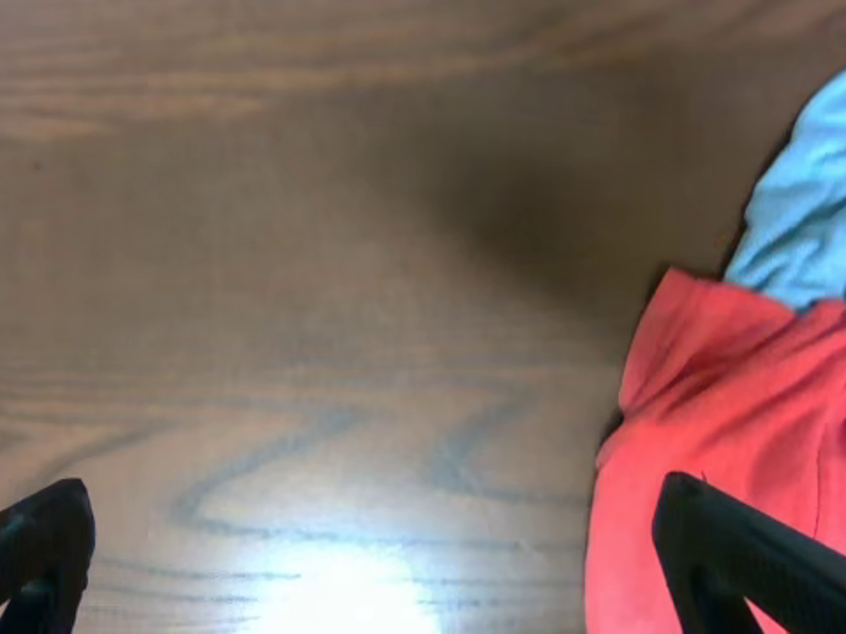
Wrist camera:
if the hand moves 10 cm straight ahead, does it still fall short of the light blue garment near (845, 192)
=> yep
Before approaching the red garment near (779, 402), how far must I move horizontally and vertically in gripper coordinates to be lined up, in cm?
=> 17.9 cm right; 6.6 cm down
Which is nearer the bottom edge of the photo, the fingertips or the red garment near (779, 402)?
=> the fingertips
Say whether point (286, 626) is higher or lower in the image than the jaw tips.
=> lower
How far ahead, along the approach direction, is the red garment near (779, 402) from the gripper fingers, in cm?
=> 13.8 cm
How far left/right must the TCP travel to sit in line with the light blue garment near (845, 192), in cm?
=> 23.0 cm right
